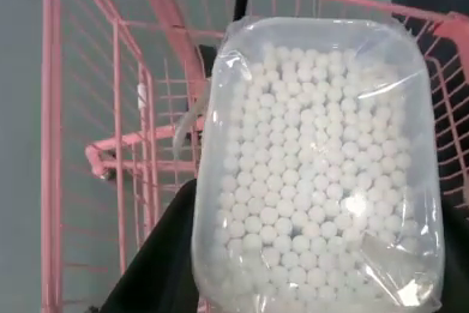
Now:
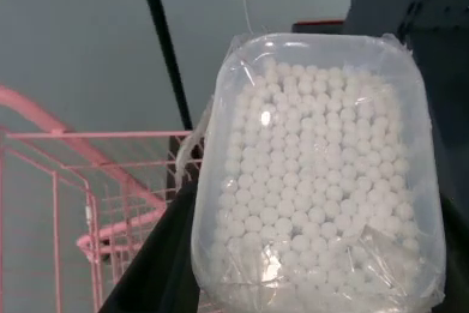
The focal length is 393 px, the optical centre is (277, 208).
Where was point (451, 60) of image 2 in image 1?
out of view
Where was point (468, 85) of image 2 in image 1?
out of view
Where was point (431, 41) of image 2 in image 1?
out of view
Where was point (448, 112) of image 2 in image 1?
out of view
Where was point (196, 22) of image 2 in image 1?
out of view
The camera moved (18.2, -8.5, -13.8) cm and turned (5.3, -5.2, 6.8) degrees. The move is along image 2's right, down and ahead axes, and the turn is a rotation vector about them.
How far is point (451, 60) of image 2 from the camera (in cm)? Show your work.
In image 1: out of view, so can't triangulate
Depth by eye ≈ 40.6 cm
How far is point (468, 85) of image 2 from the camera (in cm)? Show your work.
In image 1: out of view, so can't triangulate
Depth by eye ≈ 39.9 cm
